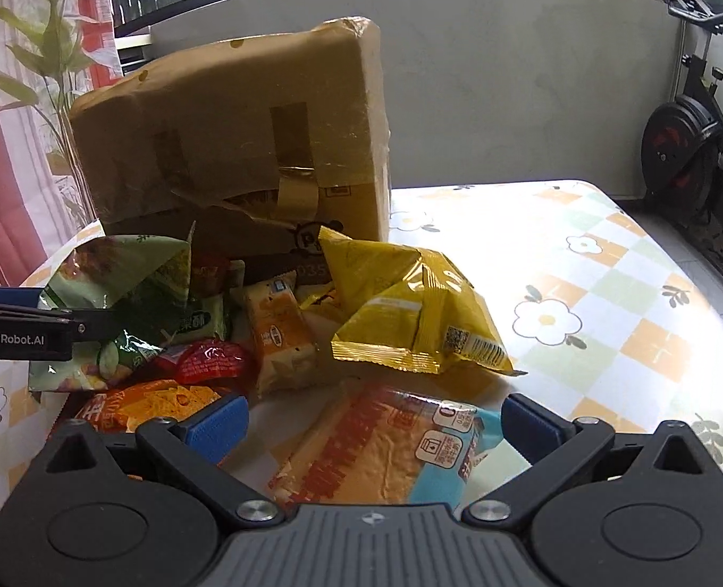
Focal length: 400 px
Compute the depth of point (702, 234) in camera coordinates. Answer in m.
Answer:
Point (702, 234) lies at roughly 1.097 meters from the camera.
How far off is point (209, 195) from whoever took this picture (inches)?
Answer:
Measured from the camera, point (209, 195) is 12.3 inches away.
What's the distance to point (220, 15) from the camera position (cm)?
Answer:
From the viewpoint of this photo, point (220, 15) is 115.6 centimeters away.
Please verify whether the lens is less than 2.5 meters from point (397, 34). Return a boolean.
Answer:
true
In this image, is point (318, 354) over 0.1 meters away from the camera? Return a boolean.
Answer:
true
